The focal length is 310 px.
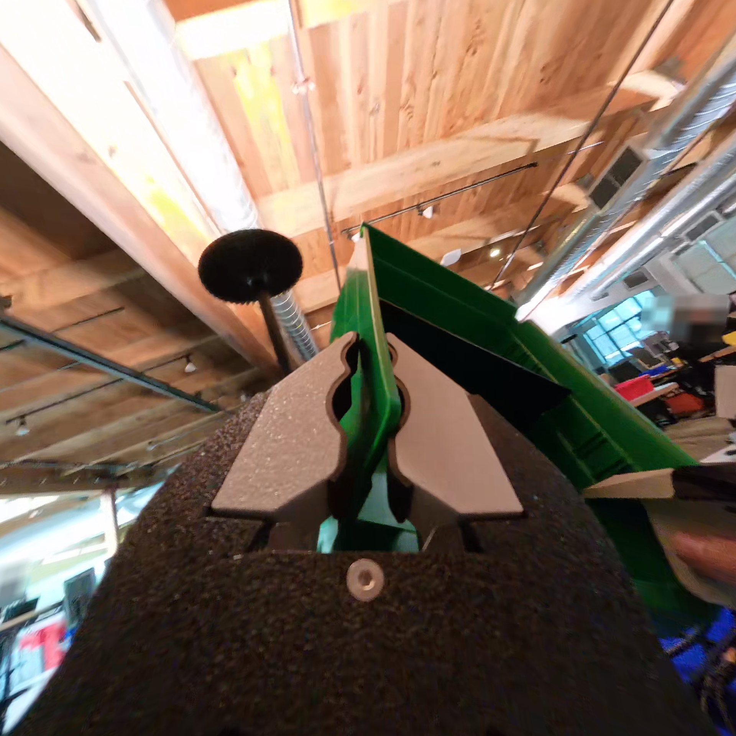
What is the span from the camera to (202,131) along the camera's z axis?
4.578ft

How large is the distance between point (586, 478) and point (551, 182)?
5.127m

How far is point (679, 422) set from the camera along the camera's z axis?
4.247m

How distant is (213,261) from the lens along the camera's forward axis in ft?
3.631

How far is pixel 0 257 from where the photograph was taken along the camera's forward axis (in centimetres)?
227.8

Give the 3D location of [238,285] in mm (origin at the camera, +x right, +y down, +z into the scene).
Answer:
(-519, -330, 1239)

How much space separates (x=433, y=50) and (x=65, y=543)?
789.7 cm

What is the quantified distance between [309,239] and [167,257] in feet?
5.253

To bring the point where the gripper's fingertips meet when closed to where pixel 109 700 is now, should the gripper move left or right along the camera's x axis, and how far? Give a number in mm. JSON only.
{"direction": "left", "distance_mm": 32}

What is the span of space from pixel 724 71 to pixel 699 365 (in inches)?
93.56

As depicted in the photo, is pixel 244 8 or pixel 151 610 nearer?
pixel 151 610

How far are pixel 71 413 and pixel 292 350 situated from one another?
3.275 m

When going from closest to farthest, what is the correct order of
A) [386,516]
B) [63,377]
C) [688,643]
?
[386,516] < [688,643] < [63,377]

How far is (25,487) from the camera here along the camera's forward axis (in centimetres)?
476.3

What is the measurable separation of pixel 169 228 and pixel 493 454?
2.530 m

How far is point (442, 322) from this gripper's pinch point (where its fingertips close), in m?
0.226

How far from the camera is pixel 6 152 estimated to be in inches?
70.09

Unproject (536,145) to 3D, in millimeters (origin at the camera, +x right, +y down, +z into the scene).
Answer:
(1570, -2077, 2877)

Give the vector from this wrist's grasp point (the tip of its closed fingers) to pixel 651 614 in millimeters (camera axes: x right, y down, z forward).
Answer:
(140, 136, 0)

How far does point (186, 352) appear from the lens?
13.678 ft

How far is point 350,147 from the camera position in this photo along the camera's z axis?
258.6cm

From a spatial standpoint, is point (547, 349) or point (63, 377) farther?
point (63, 377)

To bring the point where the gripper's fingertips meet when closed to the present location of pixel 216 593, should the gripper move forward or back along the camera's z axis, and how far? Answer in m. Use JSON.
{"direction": "back", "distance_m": 0.104}

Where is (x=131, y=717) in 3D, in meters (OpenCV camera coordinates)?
(-0.029, 0.042, 0.037)

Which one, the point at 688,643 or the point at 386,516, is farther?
the point at 688,643

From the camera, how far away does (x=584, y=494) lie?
216 mm

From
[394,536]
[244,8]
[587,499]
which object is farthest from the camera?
[244,8]
